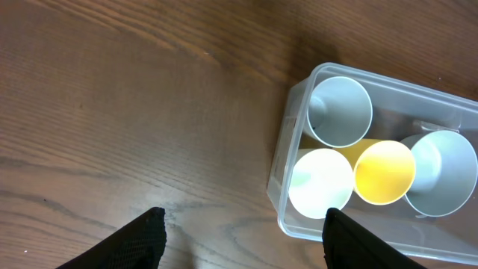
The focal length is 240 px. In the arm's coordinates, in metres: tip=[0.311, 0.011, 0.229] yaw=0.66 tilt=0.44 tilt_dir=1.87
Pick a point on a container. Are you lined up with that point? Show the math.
Container: pixel (415, 110)
Where the gripper would land: (212, 151)
Offset right in the image ≈ 0.287 m
Offset up in the image ≈ 0.058 m
Image right, in the arm's axes = (cos(yaw), sin(yaw)) = (cos(0.66), sin(0.66)) = (0.790, 0.613)
Image up, in the arm's axes = (-sin(yaw), cos(yaw)) = (-0.613, 0.790)
Move = offset right * image right + offset up * image up = 0.287 * (0.790, 0.613) + 0.058 * (-0.613, 0.790) = (0.191, 0.222) m
Target = tip + move = (0.311, 0.011) + (0.191, 0.222) = (0.502, 0.233) m
Length of the move = sqrt(0.191^2 + 0.222^2) = 0.293 m
Lined up (within 0.02 m)? 0.293 >= 0.02, so no
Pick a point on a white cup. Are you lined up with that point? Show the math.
White cup: pixel (441, 191)
Where the gripper would land: (212, 151)
Offset right in the image ≈ 0.336 m
Offset up in the image ≈ -0.061 m
Image right, in the arm's axes = (cos(yaw), sin(yaw)) = (cos(0.66), sin(0.66)) = (0.790, 0.613)
Image up, in the arm's axes = (-sin(yaw), cos(yaw)) = (-0.613, 0.790)
Move = offset right * image right + offset up * image up = 0.336 * (0.790, 0.613) + (-0.061) * (-0.613, 0.790) = (0.303, 0.158) m
Target = tip + move = (0.311, 0.011) + (0.303, 0.158) = (0.614, 0.169) m
Length of the move = sqrt(0.303^2 + 0.158^2) = 0.342 m
Lined up (within 0.02 m)? 0.342 >= 0.02, so no
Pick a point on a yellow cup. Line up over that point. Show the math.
Yellow cup: pixel (381, 159)
Where the gripper would land: (212, 151)
Offset right in the image ≈ 0.194 m
Offset up in the image ≈ -0.004 m
Image right, in the arm's axes = (cos(yaw), sin(yaw)) = (cos(0.66), sin(0.66)) = (0.790, 0.613)
Image up, in the arm's axes = (-sin(yaw), cos(yaw)) = (-0.613, 0.790)
Move = offset right * image right + offset up * image up = 0.194 * (0.790, 0.613) + (-0.004) * (-0.613, 0.790) = (0.156, 0.116) m
Target = tip + move = (0.311, 0.011) + (0.156, 0.116) = (0.467, 0.127) m
Length of the move = sqrt(0.156^2 + 0.116^2) = 0.194 m
Lined up before moving (within 0.02 m)? 0.194 >= 0.02, so no
